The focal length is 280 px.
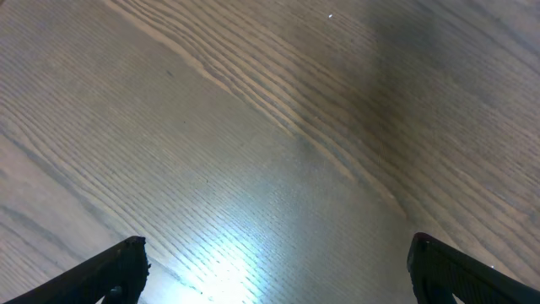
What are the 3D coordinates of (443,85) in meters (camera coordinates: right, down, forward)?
(0.175, -0.068, 0.278)

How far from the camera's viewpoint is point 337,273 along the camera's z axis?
27.2 cm

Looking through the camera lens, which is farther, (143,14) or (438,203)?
(143,14)

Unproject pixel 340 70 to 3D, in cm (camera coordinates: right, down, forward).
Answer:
(7.1, -8.6, 28.7)

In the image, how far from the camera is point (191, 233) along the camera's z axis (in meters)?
0.28

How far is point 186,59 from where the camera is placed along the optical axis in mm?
300

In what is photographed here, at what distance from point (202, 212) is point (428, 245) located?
237 mm

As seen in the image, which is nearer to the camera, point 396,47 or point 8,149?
point 396,47

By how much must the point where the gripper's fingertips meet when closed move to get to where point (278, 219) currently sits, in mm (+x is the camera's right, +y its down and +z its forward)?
(8, 34, 185)

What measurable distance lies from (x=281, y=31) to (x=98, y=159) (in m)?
0.24

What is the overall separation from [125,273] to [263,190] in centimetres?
20.3

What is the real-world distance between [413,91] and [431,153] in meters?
0.07

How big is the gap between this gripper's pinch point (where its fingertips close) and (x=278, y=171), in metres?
0.19

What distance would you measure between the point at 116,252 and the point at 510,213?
13.17 inches

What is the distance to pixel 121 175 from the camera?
0.29 m

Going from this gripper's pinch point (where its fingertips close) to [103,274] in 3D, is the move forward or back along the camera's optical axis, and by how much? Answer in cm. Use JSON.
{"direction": "back", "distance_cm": 2.2}

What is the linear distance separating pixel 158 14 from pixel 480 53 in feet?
1.14

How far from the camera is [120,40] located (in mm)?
307

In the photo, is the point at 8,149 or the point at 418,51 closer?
the point at 418,51

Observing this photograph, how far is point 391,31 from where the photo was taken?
286 millimetres

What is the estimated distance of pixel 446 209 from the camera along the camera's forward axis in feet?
0.88

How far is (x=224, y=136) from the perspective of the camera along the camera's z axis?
29.0 cm

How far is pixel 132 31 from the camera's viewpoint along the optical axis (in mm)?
307

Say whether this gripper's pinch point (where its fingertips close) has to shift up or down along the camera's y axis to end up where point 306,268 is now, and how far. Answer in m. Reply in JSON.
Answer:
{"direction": "down", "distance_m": 0.083}

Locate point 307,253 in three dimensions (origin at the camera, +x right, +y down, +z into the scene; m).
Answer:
(0.035, 0.102, 0.275)
